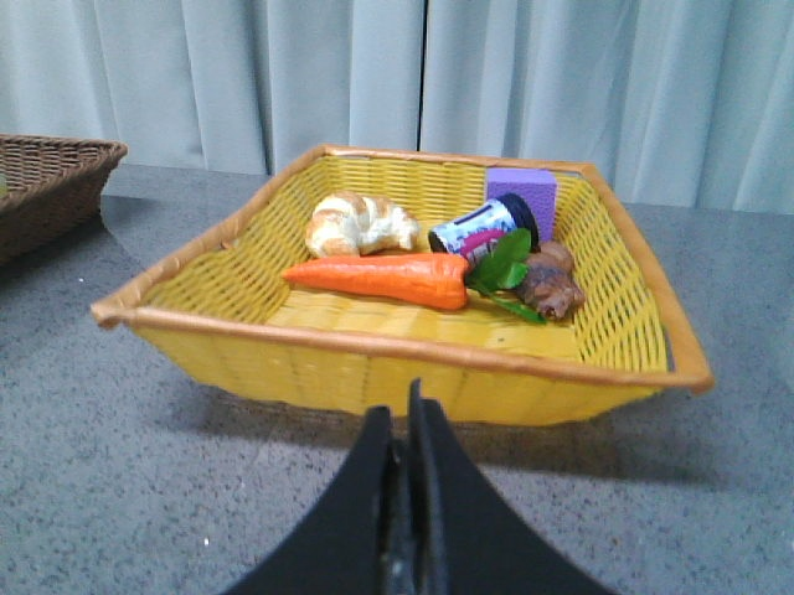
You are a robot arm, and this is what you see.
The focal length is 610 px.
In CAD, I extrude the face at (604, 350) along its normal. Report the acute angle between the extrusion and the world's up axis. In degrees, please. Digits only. 64
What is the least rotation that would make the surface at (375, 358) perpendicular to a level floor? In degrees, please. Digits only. 23
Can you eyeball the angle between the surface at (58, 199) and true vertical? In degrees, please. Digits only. 25
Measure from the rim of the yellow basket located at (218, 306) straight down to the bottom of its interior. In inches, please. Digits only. 2.7
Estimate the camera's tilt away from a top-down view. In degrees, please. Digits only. 64
